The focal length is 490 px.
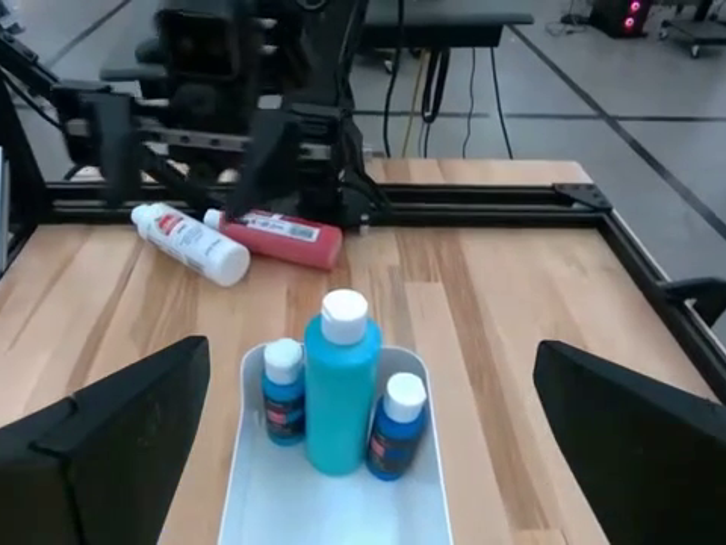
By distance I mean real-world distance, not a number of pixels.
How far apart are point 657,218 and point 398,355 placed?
2.347 metres

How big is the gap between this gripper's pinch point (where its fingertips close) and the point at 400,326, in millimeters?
402

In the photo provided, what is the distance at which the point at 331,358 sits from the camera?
296 millimetres

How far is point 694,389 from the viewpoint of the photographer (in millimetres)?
477

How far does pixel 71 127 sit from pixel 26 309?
278 mm

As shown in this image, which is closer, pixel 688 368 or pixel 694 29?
pixel 688 368

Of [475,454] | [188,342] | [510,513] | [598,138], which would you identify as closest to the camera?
[188,342]

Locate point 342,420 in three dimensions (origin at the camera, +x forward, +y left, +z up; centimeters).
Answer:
(33.0, 1.4, -10.0)

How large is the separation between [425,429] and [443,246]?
0.310 m

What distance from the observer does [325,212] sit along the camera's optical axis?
60.9cm

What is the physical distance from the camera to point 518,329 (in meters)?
0.518

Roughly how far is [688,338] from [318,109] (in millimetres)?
441

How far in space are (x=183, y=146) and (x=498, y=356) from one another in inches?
13.59

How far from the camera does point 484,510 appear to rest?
1.222ft

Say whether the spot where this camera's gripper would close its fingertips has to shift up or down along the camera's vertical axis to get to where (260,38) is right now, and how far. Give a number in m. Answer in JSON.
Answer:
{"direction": "up", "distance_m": 0.170}

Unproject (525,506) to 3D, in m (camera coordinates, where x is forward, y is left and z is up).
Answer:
(0.379, -0.123, -0.178)

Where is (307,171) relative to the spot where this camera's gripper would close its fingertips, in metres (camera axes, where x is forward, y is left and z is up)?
(0.226, 0.041, 0.088)

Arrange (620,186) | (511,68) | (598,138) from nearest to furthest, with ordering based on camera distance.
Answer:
1. (620,186)
2. (598,138)
3. (511,68)

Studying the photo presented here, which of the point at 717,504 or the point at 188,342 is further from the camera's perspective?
the point at 188,342

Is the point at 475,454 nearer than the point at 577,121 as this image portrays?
Yes

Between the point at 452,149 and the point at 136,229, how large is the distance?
227.9 centimetres

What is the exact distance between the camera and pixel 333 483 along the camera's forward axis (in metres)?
0.372

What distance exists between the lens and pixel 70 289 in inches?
20.04

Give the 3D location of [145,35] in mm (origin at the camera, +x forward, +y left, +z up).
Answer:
(900, 414, 451)

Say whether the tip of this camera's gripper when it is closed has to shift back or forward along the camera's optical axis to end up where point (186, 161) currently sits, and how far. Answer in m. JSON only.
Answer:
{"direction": "forward", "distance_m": 0.220}

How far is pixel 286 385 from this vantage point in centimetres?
34.4

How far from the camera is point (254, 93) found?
32.4 cm
